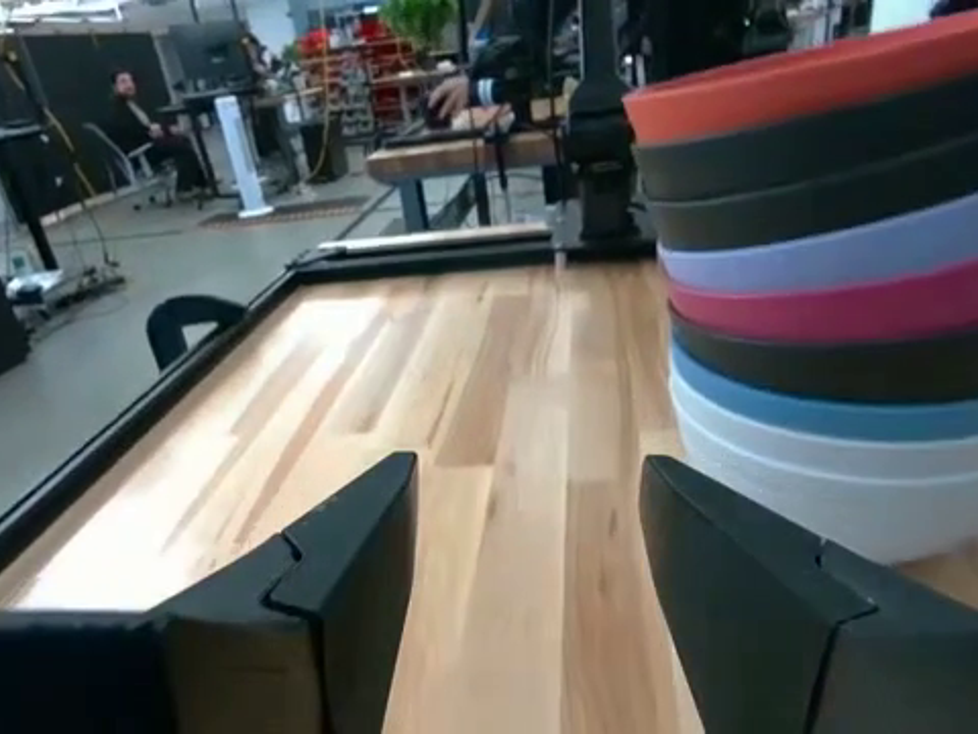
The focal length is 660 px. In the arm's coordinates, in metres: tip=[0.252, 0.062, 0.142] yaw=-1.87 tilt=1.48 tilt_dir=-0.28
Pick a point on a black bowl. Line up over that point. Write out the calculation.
Black bowl: at (976, 363)
Spot straight below the gripper: below the picture
Gap right in the picture ≈ 0.137 m
Gap up in the picture ≈ 0.094 m
Picture right, in the arm's axes = (cos(yaw), sin(yaw)) = (cos(-1.87), sin(-1.87)) = (-0.295, -0.956)
Picture up, in the arm's axes = (-sin(yaw), cos(yaw)) = (0.956, -0.295)
Move = gap right × picture right + gap up × picture up = 0.137 × (-0.295, -0.956) + 0.094 × (0.956, -0.295) = (0.049, -0.159) m
Target = tip + move = (0.252, 0.062) + (0.049, -0.159) = (0.301, -0.097) m
Distance to move = √(0.049² + (-0.159)²) = 0.166 m
Lined up to begin with (within 0.02 m)? 0.166 ≥ 0.02, so no
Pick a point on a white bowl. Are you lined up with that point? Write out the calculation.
White bowl: at (873, 459)
Spot straight below the gripper: below the picture
Gap right in the picture ≈ 0.109 m
Gap up in the picture ≈ 0.093 m
Picture right, in the arm's axes = (cos(yaw), sin(yaw)) = (cos(-1.87), sin(-1.87)) = (-0.295, -0.956)
Picture up, in the arm's axes = (-sin(yaw), cos(yaw)) = (0.956, -0.295)
Move = gap right × picture right + gap up × picture up = 0.109 × (-0.295, -0.956) + 0.093 × (0.956, -0.295) = (0.057, -0.132) m
Target = tip + move = (0.252, 0.062) + (0.057, -0.132) = (0.309, -0.070) m
Distance to move = √(0.057² + (-0.132)²) = 0.144 m
Lined up (within 0.02 m)? 0.144 ≥ 0.02, so no
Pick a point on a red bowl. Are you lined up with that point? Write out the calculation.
Red bowl: at (954, 298)
Spot straight below the gripper: below the picture
Gap right in the picture ≈ 0.127 m
Gap up in the picture ≈ 0.093 m
Picture right, in the arm's axes = (cos(yaw), sin(yaw)) = (cos(-1.87), sin(-1.87)) = (-0.295, -0.956)
Picture up, in the arm's axes = (-sin(yaw), cos(yaw)) = (0.956, -0.295)
Move = gap right × picture right + gap up × picture up = 0.127 × (-0.295, -0.956) + 0.093 × (0.956, -0.295) = (0.051, -0.149) m
Target = tip + move = (0.252, 0.062) + (0.051, -0.149) = (0.303, -0.087) m
Distance to move = √(0.051² + (-0.149)²) = 0.157 m
Lined up (within 0.02 m)? 0.157 ≥ 0.02, so no
